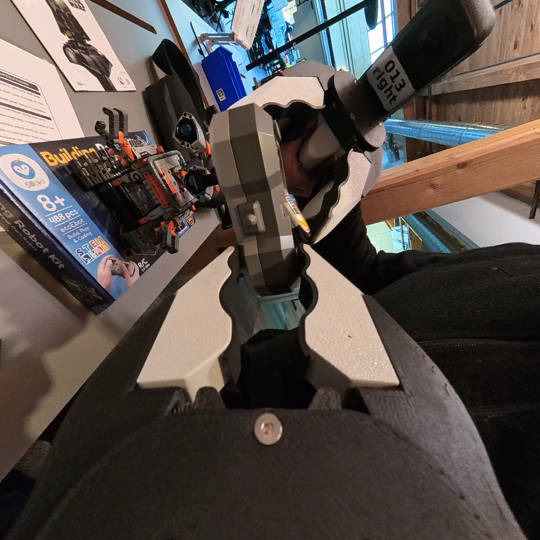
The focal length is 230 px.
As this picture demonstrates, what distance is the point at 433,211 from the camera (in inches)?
123.52

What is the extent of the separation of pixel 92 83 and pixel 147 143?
0.474 feet

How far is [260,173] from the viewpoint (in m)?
0.111

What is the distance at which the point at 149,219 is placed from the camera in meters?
0.381

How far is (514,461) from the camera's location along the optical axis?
0.169m

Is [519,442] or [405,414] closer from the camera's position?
[405,414]

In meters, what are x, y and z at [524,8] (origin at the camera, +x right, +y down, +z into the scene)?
(2.687, -2.765, 2.431)

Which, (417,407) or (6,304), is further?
(6,304)

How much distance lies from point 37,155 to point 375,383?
447 millimetres

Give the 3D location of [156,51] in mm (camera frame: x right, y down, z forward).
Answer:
(-325, -621, 651)

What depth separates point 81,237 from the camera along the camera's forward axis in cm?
32.6

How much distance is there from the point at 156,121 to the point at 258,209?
0.710 meters

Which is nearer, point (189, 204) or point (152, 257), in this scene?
point (189, 204)

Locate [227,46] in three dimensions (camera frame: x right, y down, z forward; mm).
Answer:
(-273, -1424, 1458)

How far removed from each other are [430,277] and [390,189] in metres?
0.774

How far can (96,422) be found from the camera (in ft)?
0.175

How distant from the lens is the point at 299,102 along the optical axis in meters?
0.167

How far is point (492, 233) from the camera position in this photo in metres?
2.397

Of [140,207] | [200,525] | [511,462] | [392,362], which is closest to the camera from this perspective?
[200,525]

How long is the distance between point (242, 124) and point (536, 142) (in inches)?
48.60

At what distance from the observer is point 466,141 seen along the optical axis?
2.452 metres

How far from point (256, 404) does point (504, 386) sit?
23.1 cm

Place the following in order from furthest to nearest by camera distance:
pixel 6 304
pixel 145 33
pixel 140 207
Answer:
pixel 145 33 > pixel 140 207 > pixel 6 304
